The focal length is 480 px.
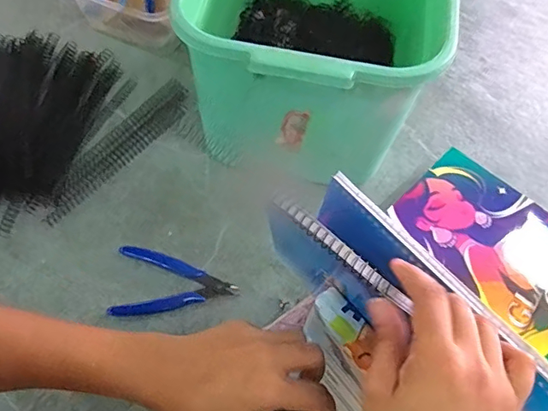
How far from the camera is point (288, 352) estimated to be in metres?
0.32

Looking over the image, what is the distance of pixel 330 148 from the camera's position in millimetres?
488

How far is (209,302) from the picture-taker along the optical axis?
1.537ft

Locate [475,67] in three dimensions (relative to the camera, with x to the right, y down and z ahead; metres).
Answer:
(0.270, -0.183, 0.675)

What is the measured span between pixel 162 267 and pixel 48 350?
0.20m

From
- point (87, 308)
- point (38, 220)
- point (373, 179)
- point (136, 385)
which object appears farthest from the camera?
point (373, 179)

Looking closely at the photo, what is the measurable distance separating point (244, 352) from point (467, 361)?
0.438ft

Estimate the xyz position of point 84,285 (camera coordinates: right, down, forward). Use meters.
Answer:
(-0.190, 0.081, 0.469)

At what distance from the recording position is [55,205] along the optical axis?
51.1 cm

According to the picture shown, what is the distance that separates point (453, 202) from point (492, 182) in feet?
0.17

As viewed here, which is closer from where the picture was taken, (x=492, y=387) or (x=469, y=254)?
(x=492, y=387)

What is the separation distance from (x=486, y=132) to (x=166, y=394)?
50.9 centimetres

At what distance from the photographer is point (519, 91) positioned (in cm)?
65.9

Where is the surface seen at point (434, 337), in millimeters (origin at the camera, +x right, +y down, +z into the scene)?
(81, 68, 244)

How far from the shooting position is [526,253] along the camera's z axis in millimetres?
476

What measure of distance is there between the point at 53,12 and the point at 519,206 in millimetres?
659

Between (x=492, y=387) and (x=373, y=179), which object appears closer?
(x=492, y=387)

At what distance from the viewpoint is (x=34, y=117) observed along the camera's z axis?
54.1cm

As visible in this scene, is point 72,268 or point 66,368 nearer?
point 66,368

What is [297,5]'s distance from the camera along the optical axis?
26.81 inches

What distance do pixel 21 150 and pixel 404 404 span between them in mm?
463

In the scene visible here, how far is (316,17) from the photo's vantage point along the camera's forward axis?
0.68 metres

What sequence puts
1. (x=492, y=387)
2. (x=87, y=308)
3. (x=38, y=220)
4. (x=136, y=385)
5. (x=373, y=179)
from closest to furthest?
(x=492, y=387) < (x=136, y=385) < (x=87, y=308) < (x=38, y=220) < (x=373, y=179)
